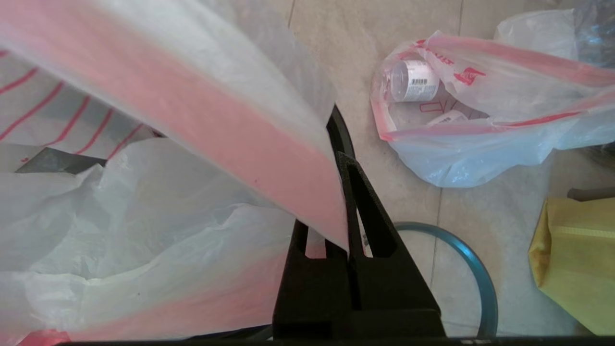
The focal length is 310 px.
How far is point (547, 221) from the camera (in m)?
0.494
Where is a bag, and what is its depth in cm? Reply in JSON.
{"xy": [535, 97], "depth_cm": 33.9}
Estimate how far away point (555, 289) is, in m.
0.447
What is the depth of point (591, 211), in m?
0.414
